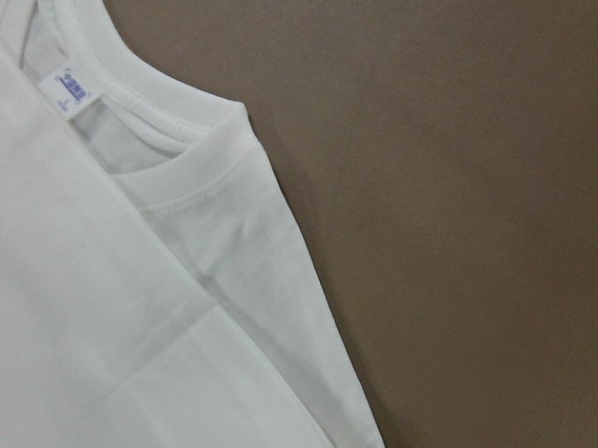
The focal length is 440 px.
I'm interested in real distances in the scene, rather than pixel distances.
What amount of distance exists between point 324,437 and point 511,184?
139 mm

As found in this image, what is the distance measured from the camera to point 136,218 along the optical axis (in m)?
0.232

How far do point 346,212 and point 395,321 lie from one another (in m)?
0.054

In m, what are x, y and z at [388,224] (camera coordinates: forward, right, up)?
(0.201, 0.041, 0.000)

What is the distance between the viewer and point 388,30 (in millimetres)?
205

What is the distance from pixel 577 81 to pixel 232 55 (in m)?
0.158

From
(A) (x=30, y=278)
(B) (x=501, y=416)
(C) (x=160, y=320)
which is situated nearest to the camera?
(B) (x=501, y=416)

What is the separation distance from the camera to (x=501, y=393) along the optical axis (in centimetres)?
18.5

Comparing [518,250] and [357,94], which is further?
[357,94]

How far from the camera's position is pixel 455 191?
19.4cm

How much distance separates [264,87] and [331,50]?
1.47 inches

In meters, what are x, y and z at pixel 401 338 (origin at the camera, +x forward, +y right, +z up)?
(0.196, 0.046, -0.051)

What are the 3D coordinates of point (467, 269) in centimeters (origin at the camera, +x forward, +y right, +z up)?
(19.1, 7.3, -2.0)

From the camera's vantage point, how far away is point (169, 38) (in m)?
0.234

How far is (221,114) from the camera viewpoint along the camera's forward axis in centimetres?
22.1

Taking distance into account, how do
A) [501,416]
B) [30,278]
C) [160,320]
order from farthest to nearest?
[30,278]
[160,320]
[501,416]

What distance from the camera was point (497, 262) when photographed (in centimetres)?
18.8

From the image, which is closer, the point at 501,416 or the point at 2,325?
the point at 501,416

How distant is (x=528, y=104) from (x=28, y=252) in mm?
267

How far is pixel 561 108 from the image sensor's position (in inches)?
7.29

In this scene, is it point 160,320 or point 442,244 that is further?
point 160,320

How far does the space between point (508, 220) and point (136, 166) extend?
184 millimetres

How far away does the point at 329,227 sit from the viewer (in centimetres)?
20.7
